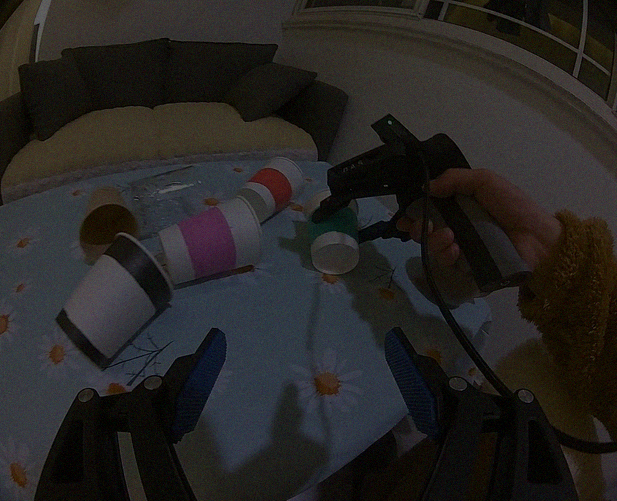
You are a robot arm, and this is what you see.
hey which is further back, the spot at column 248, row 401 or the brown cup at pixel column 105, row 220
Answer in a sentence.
Checking the spot at column 248, row 401 against the brown cup at pixel column 105, row 220, the farther from the camera turns out to be the brown cup at pixel column 105, row 220.
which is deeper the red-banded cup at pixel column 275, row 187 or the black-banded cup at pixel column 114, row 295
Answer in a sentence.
In terms of distance to the camera, between the red-banded cup at pixel column 275, row 187 and the black-banded cup at pixel column 114, row 295 the larger belongs to the red-banded cup.
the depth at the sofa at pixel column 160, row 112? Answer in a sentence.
Relative to the camera, the sofa at pixel column 160, row 112 sits at a depth of 786 millimeters.
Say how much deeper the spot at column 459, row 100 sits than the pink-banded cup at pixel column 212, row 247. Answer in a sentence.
Behind the pink-banded cup at pixel column 212, row 247, at a greater camera distance, sits the spot at column 459, row 100, by 331 millimeters.
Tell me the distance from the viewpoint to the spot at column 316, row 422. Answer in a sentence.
Relative to the camera, the spot at column 316, row 422 sits at a depth of 168 millimeters.
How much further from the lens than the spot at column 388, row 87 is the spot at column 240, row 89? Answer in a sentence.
The extra depth of the spot at column 240, row 89 over the spot at column 388, row 87 is 181 millimeters.
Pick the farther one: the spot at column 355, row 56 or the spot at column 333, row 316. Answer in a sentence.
Depth comparison of the spot at column 355, row 56 and the spot at column 333, row 316: the farther is the spot at column 355, row 56.
